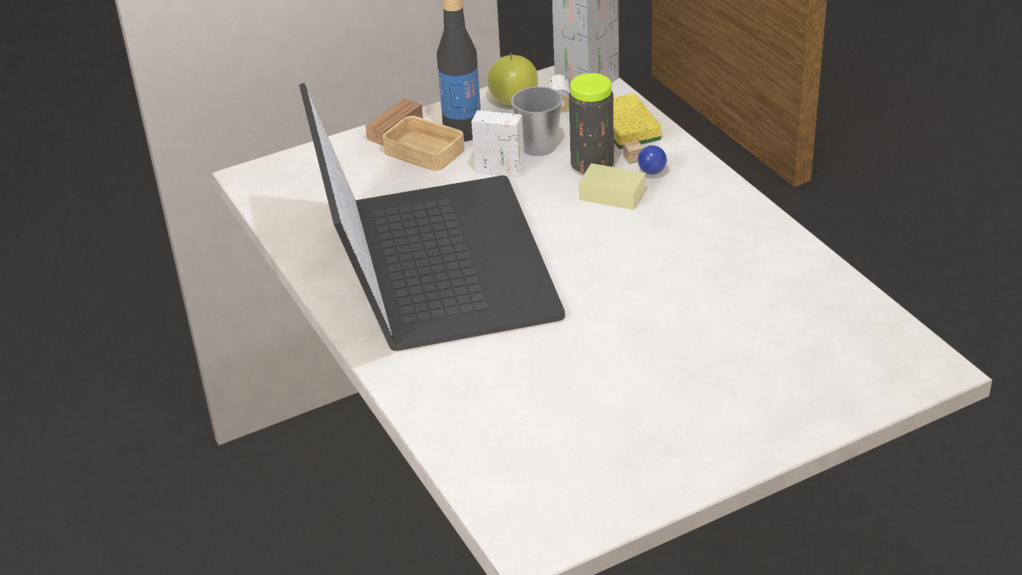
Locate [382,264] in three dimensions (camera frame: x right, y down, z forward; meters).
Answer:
(-0.174, -0.031, 2.068)

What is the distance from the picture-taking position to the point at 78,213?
3750 millimetres

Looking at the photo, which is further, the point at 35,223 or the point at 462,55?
the point at 35,223

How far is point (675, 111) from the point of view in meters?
3.996

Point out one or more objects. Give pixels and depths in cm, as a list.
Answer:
- ball [652, 160]: 220.2 cm
- bottle [457, 71]: 225.1 cm

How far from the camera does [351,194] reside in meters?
2.153

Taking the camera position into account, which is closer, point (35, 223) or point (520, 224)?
point (520, 224)

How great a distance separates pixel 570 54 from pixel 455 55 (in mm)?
232

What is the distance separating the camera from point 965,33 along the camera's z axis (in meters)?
4.251

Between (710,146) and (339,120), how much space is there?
134.1cm

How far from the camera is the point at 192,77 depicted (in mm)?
2601

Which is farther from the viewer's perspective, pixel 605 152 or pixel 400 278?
pixel 605 152

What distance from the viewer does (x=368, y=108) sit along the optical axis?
9.217 feet

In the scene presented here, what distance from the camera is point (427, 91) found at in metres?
2.853

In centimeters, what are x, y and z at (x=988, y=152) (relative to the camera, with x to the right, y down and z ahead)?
(118.4, -33.3, 377.2)

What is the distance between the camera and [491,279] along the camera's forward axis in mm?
2031

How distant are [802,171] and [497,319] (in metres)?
1.885

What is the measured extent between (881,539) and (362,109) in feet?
4.057
